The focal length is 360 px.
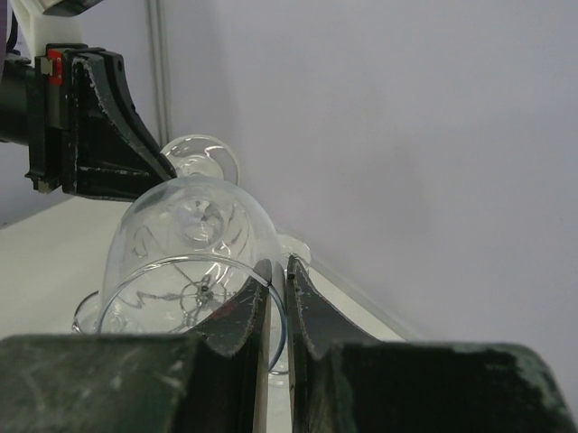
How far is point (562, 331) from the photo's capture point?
0.57 metres

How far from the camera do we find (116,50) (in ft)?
2.60

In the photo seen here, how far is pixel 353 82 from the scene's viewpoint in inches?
23.38

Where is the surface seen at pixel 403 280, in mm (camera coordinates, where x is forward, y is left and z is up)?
(735, -238, -126)

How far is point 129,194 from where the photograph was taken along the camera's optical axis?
10.61 inches

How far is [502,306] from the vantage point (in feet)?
2.02

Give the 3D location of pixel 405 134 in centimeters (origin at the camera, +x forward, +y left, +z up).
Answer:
(57.8, -19.2, 13.9)

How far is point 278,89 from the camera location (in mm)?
703

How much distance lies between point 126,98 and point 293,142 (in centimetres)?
50.4

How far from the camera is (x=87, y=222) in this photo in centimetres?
82.1

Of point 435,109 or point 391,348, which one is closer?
point 391,348

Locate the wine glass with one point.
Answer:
(190, 234)

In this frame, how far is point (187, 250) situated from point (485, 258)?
1.864 ft

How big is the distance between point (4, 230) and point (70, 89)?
2.406 feet

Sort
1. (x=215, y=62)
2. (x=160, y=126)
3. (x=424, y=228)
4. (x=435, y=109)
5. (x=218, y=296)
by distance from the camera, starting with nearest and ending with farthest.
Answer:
(x=218, y=296) → (x=435, y=109) → (x=424, y=228) → (x=215, y=62) → (x=160, y=126)

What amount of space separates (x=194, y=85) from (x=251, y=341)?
89.2cm

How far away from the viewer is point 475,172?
0.53 m

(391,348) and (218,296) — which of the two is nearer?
(391,348)
